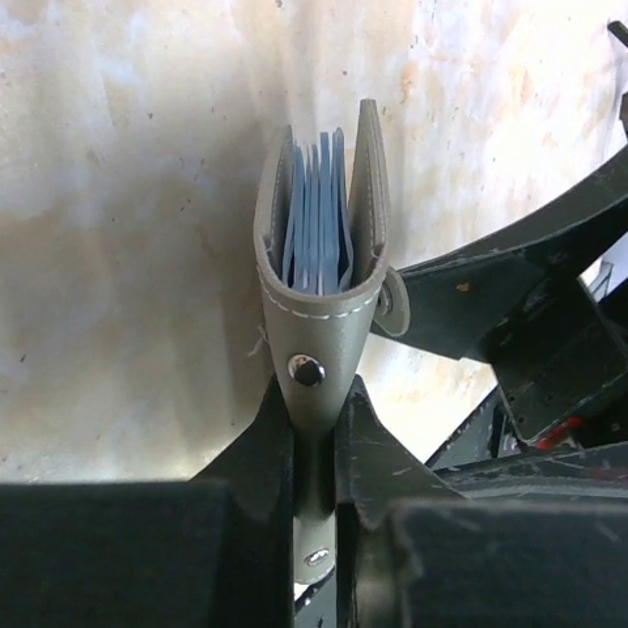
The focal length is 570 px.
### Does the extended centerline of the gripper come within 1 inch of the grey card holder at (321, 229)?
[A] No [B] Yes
[A] No

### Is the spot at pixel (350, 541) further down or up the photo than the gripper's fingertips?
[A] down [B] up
[A] down

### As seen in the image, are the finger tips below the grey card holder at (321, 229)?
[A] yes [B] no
[A] yes

